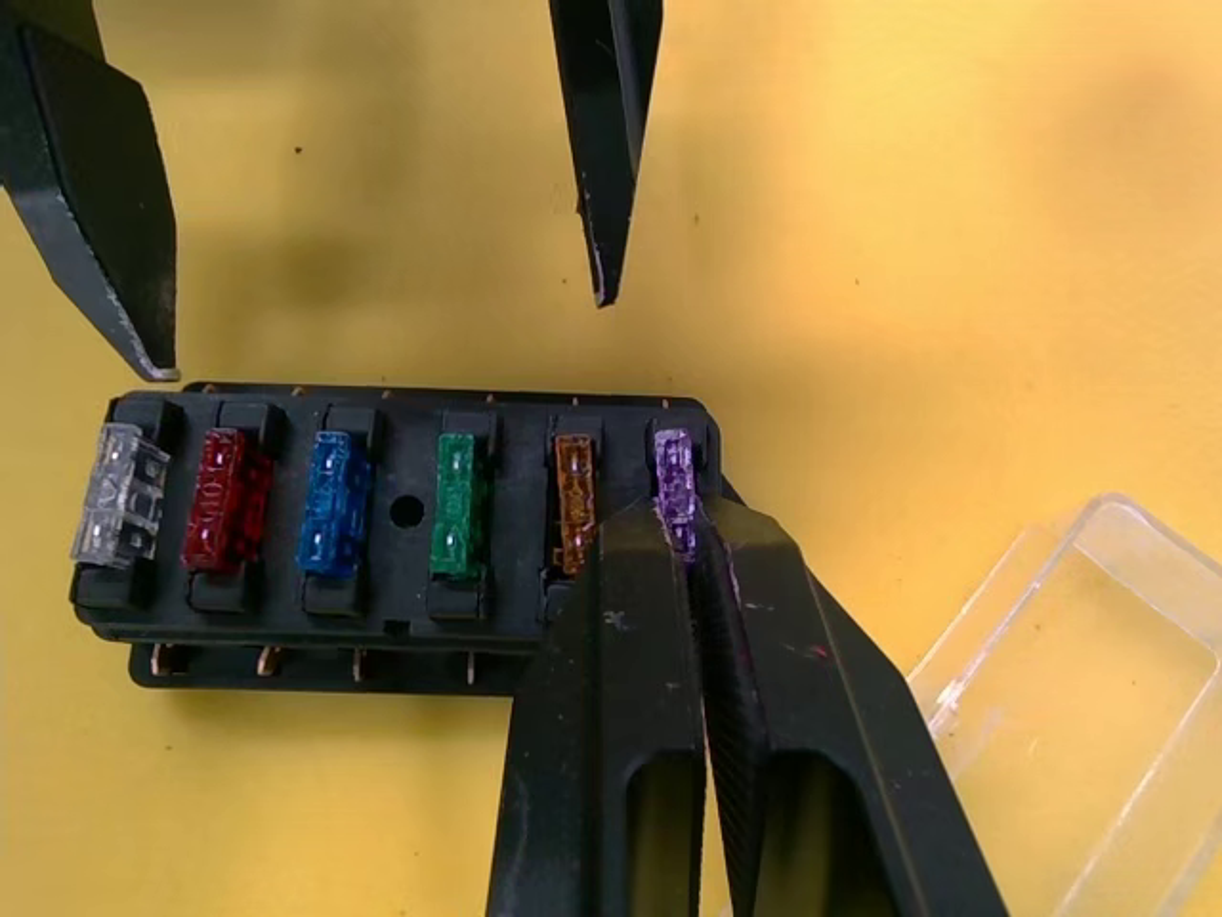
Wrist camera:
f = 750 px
If this photo were rotated 90 degrees counterclockwise, would the red fuse at column 235, row 472 end up nearer the bottom or top?
bottom
Would shifting the blue fuse at column 340, row 478 to the right, in the camera's view, reduce its clearance from the purple fuse at column 673, row 444?
yes
To slide the red fuse at column 235, row 472 until it touches the purple fuse at column 673, row 444, which way, right or left, must the red fuse at column 235, row 472 be pushed as seen in the image?
right
With 12 o'clock as straight ahead, which is closer to the direction of the blue fuse at column 340, row 478 for a viewer in front of the camera looking back at it: 9 o'clock or 3 o'clock?
3 o'clock
